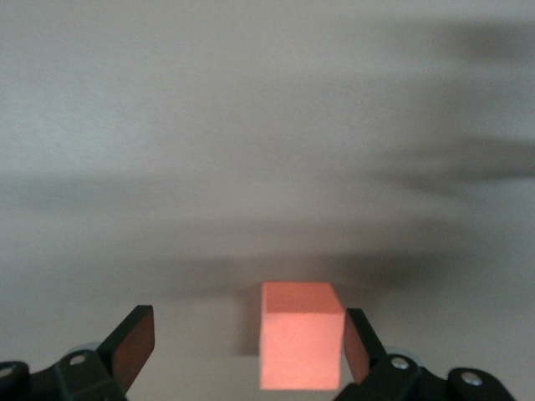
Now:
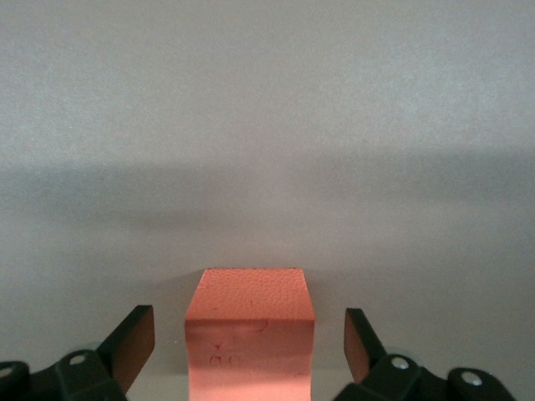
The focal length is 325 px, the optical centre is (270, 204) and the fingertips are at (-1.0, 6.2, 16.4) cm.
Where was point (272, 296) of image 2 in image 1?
[308, 299]
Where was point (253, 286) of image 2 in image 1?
[297, 293]
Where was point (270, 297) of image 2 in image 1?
[306, 301]
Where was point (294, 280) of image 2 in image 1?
[324, 289]
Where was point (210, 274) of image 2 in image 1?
[268, 285]
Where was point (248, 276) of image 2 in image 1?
[294, 286]
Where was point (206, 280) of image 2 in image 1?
[267, 289]
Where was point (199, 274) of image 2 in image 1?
[260, 285]
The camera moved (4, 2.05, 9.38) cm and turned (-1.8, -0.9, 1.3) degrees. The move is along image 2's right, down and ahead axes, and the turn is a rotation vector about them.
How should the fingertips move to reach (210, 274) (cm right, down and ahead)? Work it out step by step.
Match in image 1: (268, 285)
Lens distortion: small
Without the rotation = (268, 285) rotated by (1.8, 0.9, -1.3) degrees = (275, 274)
Disparity in x = 275 − 210 = 65 px
Pixels from centre = 275 − 270 = 5 px
Depth = (focal length × move right − pixels from centre × move ahead) / disparity = (325 × 4 − 5 × 9.38) / 65 = (1300 − 46.9) / 65 = 1253.1 / 65 = 19.3 cm
Right of the camera = (x − centre x) × depth / focal length = (210 − 270) × 19.3 / 325 = -3.6 cm
Down from the camera = (y − centre y) × depth / focal length = (274 − 204) × 19.3 / 325 = 4.2 cm
From the fingertips = (right, down, depth) − fingertips = (-3.6, 4.2, 19.3) − (-1.0, 6.2, 16.4) = (-2.6, -2.0, 2.9) cm
Between the fingers? no
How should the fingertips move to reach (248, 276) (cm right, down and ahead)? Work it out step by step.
Match in image 1: (294, 286)
Lens distortion: small
Without the rotation = (294, 286) rotated by (1.8, 0.9, -1.3) degrees = (301, 275)
Disparity in x = 301 − 248 = 53 px
Pixels from centre = 301 − 270 = 31 px
Depth = (focal length × move right − pixels from centre × move ahead) / disparity = (325 × 4 − 31 × 9.38) / 53 = (1300 − 290.78) / 53 = 1009.22 / 53 = 19.0 cm
Right of the camera = (x − centre x) × depth / focal length = (248 − 270) × 19.0 / 325 = -1.3 cm
Down from the camera = (y − centre y) × depth / focal length = (276 − 204) × 19.0 / 325 = 4.2 cm
From the fingertips = (right, down, depth) − fingertips = (-1.3, 4.2, 19.0) − (-1.0, 6.2, 16.4) = (-0.3, -2.0, 2.6) cm
Between the fingers? no
